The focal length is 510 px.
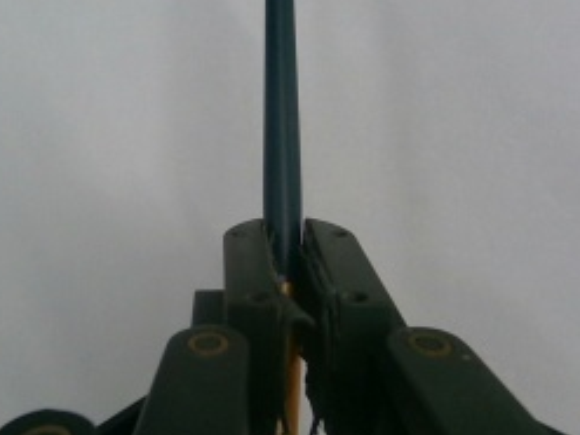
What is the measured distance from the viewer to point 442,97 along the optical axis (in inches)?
7.14

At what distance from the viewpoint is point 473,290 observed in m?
0.169

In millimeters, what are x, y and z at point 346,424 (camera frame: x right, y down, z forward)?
(8, 31, 77)

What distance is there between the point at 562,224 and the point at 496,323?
39mm

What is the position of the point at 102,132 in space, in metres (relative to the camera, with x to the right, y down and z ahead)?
(-0.066, -0.030, 0.174)

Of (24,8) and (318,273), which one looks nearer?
(318,273)

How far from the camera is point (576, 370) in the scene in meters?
0.165

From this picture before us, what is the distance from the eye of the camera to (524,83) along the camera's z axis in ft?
0.602

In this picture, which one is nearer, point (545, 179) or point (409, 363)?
point (409, 363)

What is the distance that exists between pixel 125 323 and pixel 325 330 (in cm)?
10.3

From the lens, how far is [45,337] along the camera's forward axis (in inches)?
6.30

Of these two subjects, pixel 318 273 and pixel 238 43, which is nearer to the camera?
pixel 318 273

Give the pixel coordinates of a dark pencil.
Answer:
(280,102)

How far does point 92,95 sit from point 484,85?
13.6 cm

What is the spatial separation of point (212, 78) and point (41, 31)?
66mm

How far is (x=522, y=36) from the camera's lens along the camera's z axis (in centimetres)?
18.7

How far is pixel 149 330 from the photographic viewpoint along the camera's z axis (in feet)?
0.532

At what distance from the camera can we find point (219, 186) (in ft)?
0.565
